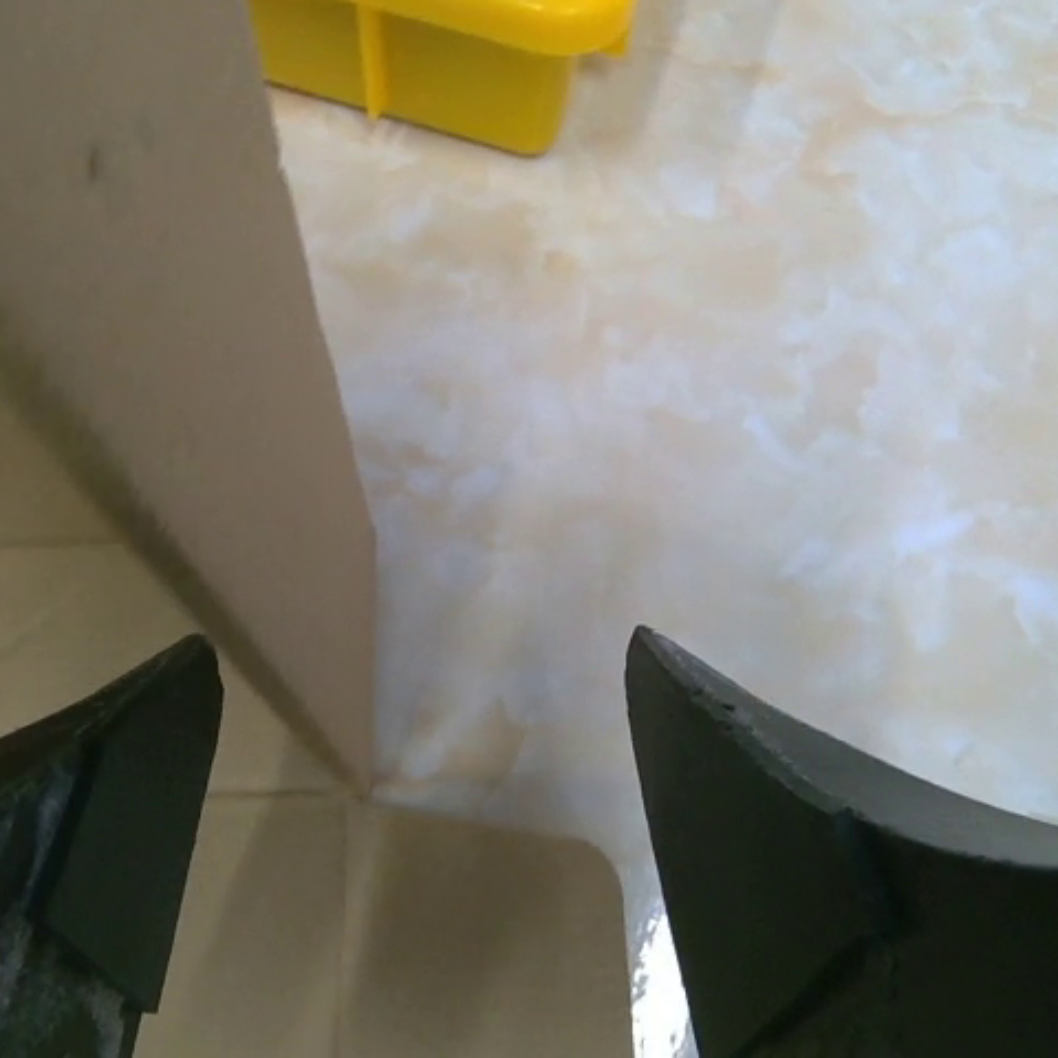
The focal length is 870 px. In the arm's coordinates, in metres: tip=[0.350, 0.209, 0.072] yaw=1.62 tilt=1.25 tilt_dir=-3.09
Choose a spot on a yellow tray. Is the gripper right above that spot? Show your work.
Yellow tray: pixel (479, 71)
Going straight down, the gripper lands at: (431, 711)
Offset right in the picture: about 0.012 m
Offset up in the picture: about 0.157 m
Picture right, in the arm's axes = (cos(yaw), sin(yaw)) = (cos(1.62), sin(1.62)) = (-0.049, 0.999)
Picture up, in the arm's axes = (-sin(yaw), cos(yaw)) = (-0.999, -0.049)
Move = offset right * picture right + offset up * picture up = 0.012 * (-0.049, 0.999) + 0.157 * (-0.999, -0.049) = (-0.157, 0.004) m
Target = tip + move = (0.350, 0.209) + (-0.157, 0.004) = (0.193, 0.213) m
Length of the move = sqrt((-0.157)^2 + 0.004^2) = 0.157 m
Lined up (within 0.02 m)? 0.157 >= 0.02, so no
